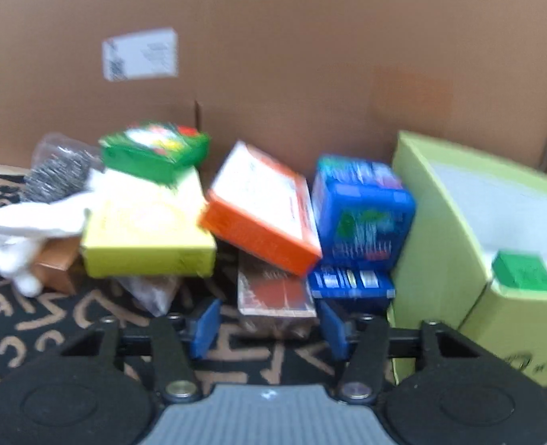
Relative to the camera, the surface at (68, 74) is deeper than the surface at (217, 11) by 39 mm.
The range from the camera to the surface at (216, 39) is 210 mm.
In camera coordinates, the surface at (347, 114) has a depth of 231 mm.
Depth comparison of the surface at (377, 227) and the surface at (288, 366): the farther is the surface at (377, 227).
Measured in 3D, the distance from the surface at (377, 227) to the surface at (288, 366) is 96 mm.
